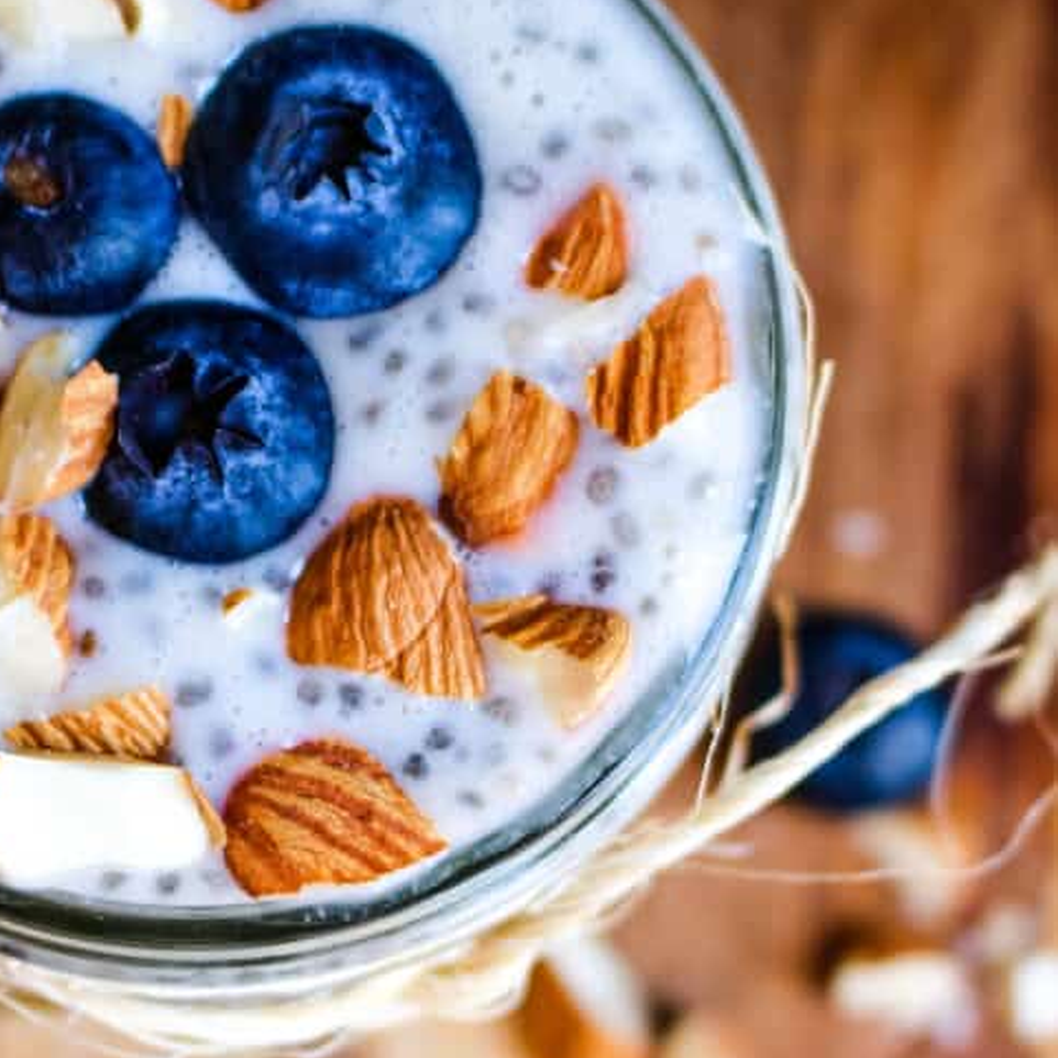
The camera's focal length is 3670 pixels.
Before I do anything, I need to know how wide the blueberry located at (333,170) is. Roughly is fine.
The blueberry located at (333,170): about 2 cm.
